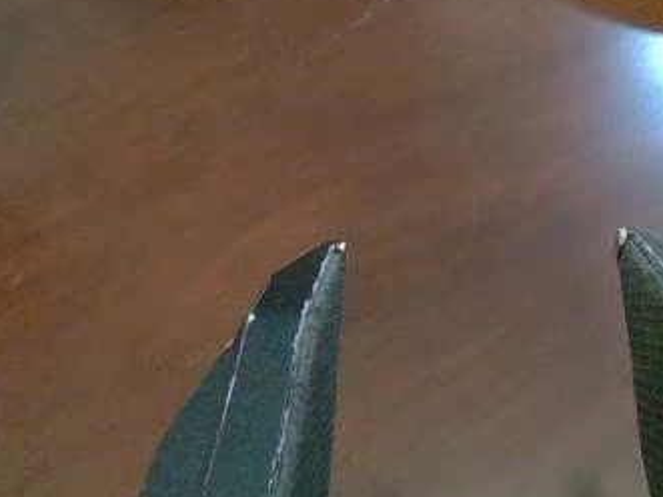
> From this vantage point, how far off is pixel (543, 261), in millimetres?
202mm
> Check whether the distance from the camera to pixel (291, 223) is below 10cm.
nope
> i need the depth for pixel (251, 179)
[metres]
0.242m
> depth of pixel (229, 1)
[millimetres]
305mm
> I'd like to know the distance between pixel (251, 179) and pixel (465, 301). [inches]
3.1in
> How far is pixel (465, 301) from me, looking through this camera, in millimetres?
199mm
